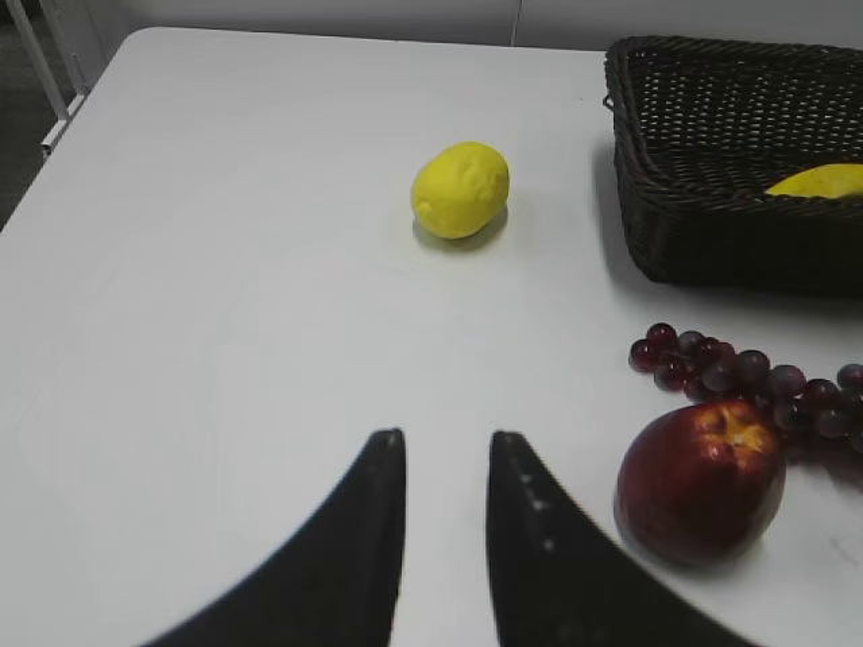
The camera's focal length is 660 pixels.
Input: Is the fingertip distance to the basket at column 701, row 229 shorter than 0.7 meters?
Output: Yes
